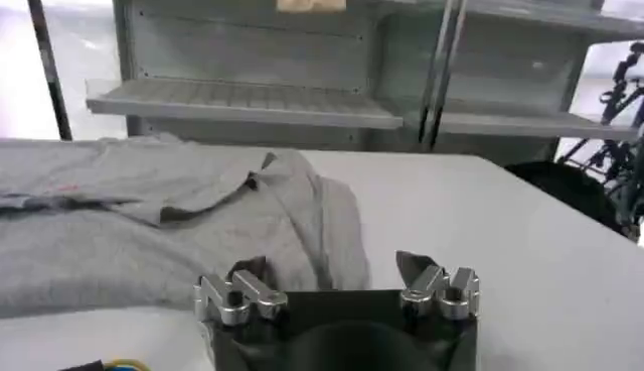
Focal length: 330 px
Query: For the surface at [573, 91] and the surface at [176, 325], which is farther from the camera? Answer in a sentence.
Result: Between the surface at [573, 91] and the surface at [176, 325], the object deeper in the scene is the surface at [573, 91].
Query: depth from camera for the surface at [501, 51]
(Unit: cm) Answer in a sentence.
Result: The z-distance from the camera to the surface at [501, 51] is 143.1 centimeters.
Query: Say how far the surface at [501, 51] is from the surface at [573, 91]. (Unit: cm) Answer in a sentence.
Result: As the crow flies, the surface at [501, 51] to the surface at [573, 91] is 44.8 centimeters.
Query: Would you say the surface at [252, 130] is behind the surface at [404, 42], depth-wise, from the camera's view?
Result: yes
